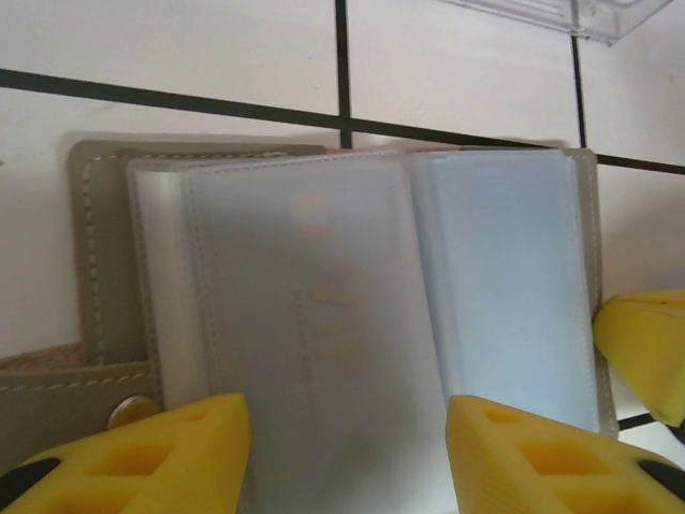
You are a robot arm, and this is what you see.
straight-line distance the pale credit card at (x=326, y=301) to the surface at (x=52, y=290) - 59 mm
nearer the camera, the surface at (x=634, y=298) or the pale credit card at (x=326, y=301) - the pale credit card at (x=326, y=301)
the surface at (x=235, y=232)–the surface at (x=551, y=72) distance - 133 mm
